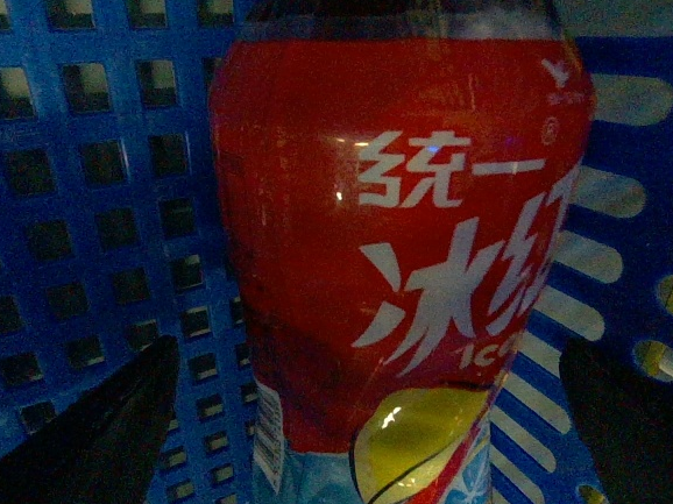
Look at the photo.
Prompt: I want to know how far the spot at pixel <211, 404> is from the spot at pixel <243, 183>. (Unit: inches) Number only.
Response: 3.4

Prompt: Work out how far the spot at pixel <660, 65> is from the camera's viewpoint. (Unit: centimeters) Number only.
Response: 7.3

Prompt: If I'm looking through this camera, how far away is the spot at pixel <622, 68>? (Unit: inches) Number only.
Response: 3.0

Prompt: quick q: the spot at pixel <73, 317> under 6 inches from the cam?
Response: Yep.

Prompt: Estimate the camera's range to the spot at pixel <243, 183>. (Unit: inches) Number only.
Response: 2.6

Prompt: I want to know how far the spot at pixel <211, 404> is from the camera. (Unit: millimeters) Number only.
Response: 130

